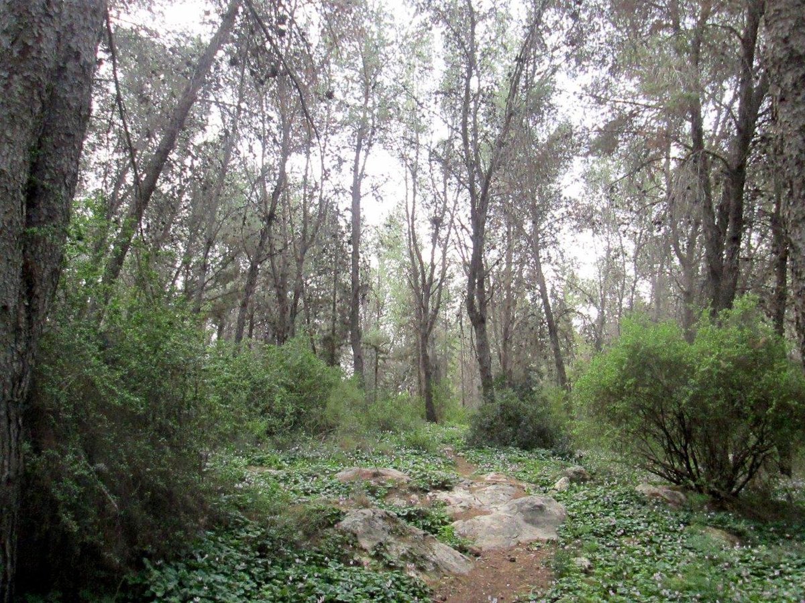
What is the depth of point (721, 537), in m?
5.36
